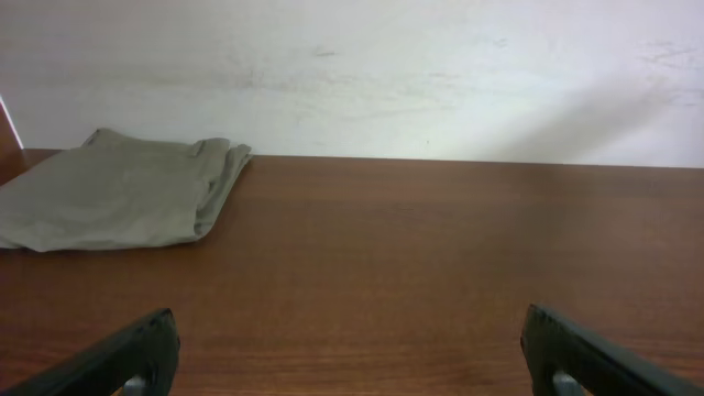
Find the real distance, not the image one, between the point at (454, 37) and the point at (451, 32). 10mm
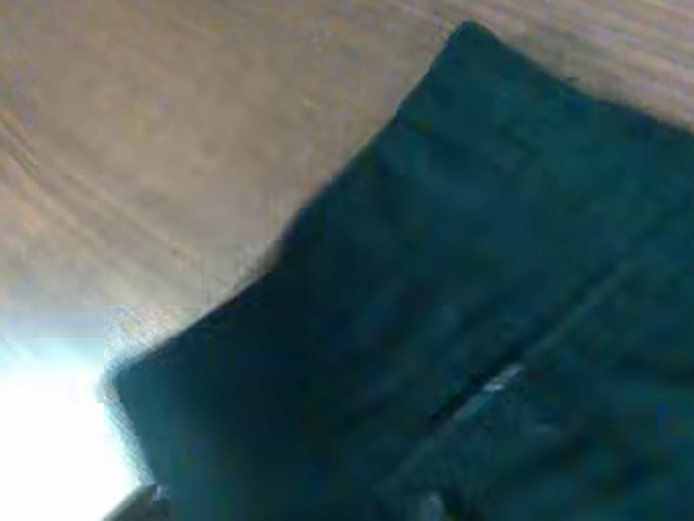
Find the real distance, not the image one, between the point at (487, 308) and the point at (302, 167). 109mm
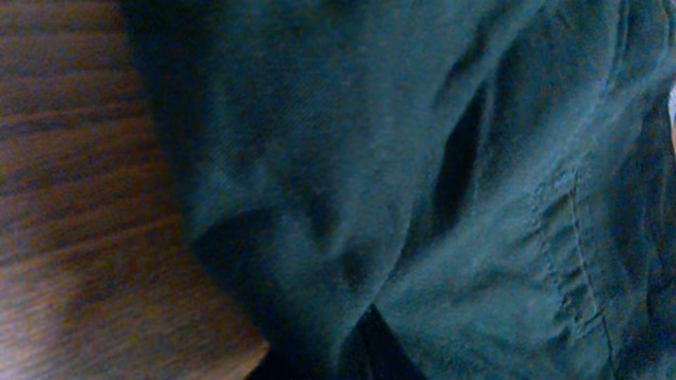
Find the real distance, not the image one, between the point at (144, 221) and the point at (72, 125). 24mm
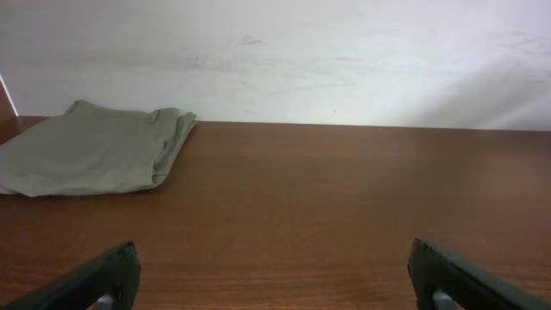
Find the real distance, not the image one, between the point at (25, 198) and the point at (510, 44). 874mm
